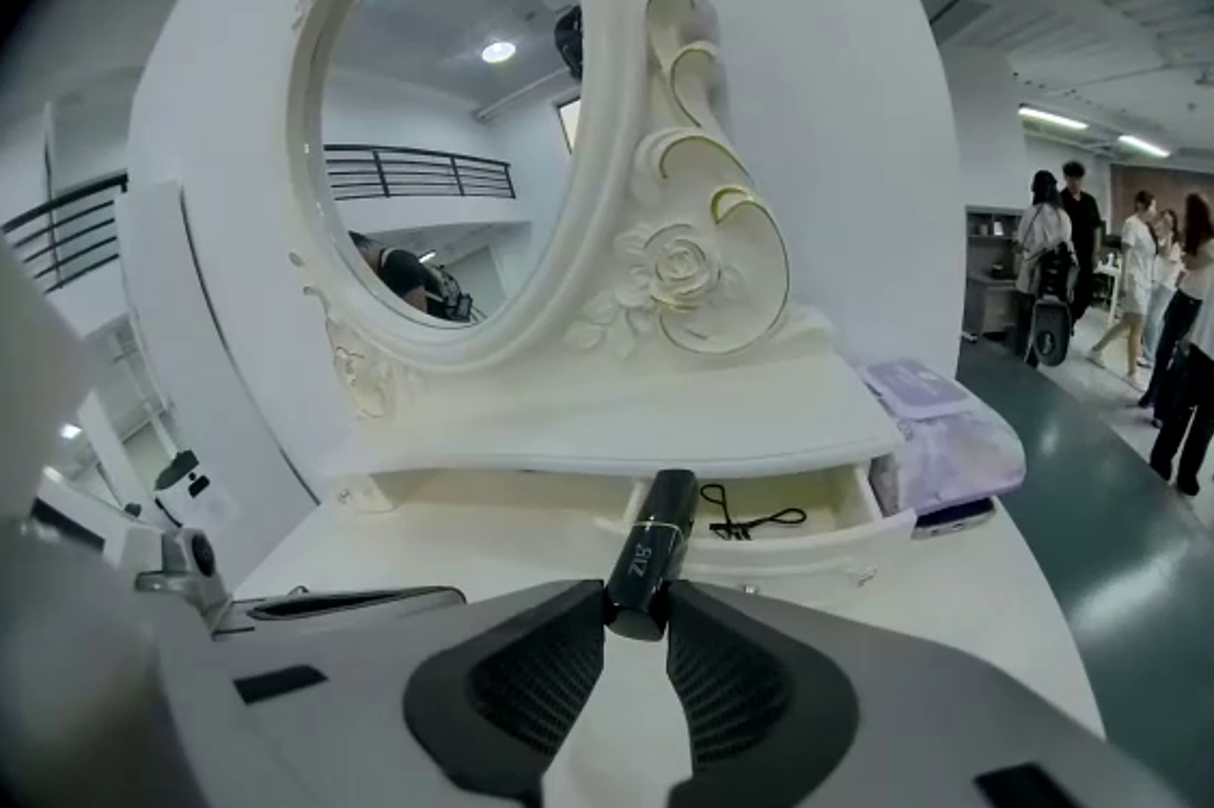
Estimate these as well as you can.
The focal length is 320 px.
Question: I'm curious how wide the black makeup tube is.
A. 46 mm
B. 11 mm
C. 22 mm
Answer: C

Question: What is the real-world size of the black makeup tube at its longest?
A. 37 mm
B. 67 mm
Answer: B

